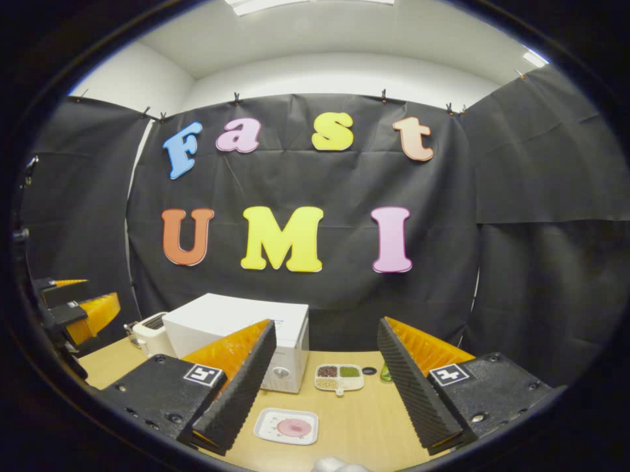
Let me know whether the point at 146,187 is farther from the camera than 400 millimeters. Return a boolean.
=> true
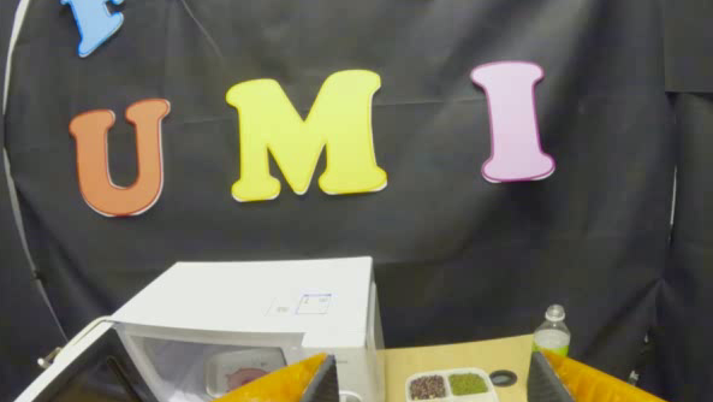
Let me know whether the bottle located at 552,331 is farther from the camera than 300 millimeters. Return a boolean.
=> true
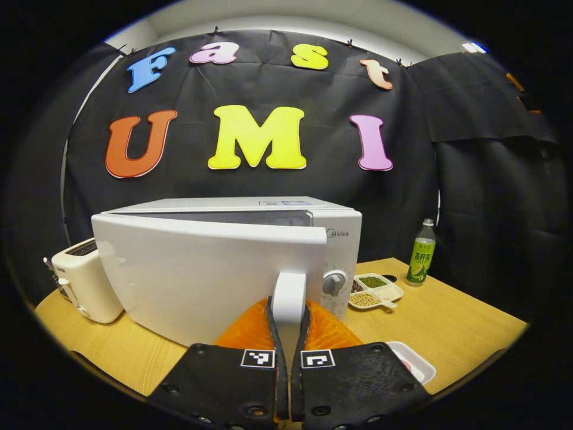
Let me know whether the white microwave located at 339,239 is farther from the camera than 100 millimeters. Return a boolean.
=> true
